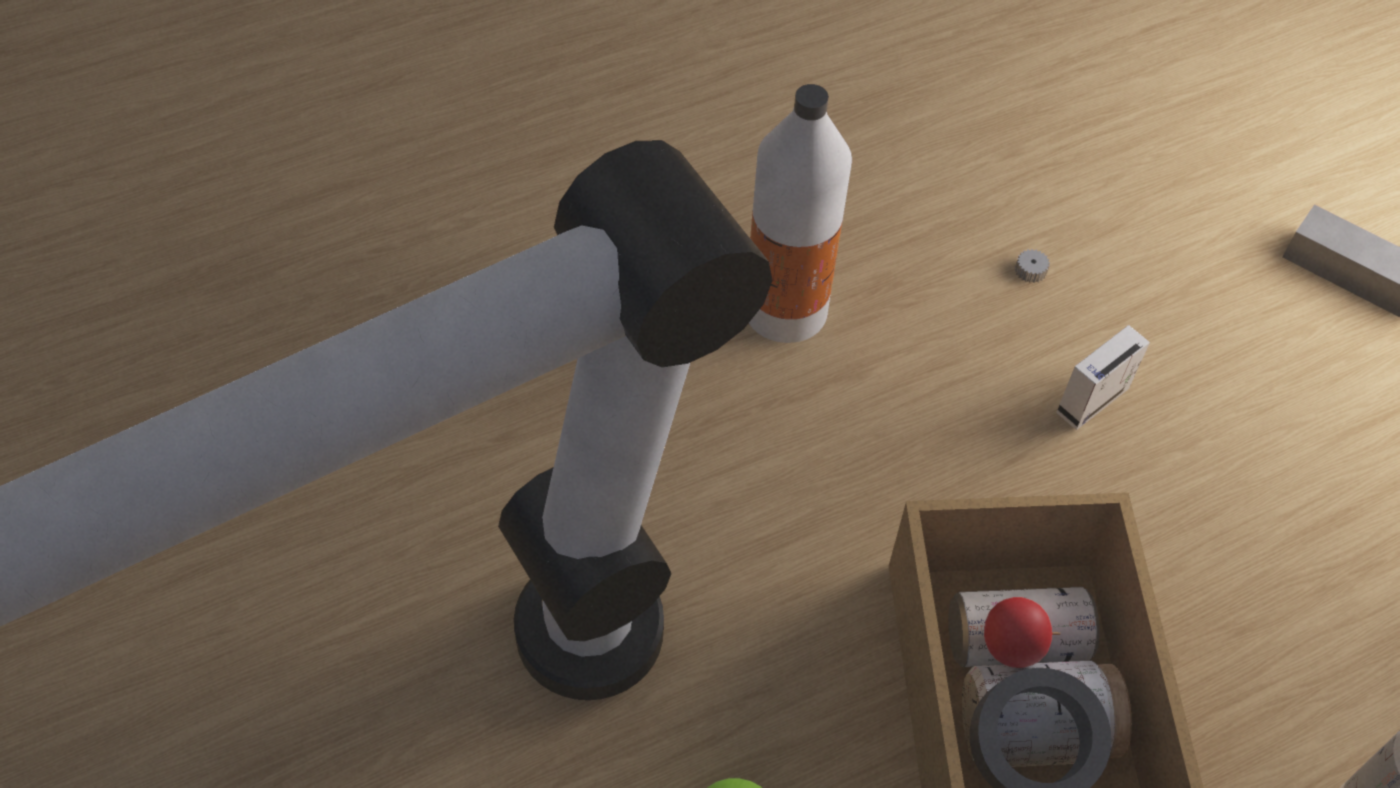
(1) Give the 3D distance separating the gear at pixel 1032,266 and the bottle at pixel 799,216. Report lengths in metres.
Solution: 0.34 metres.
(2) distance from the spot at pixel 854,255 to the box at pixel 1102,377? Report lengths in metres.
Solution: 0.32 metres.
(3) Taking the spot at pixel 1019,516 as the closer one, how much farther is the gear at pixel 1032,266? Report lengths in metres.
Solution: 0.28 metres.
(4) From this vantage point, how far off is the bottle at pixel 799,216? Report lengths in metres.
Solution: 1.44 metres.
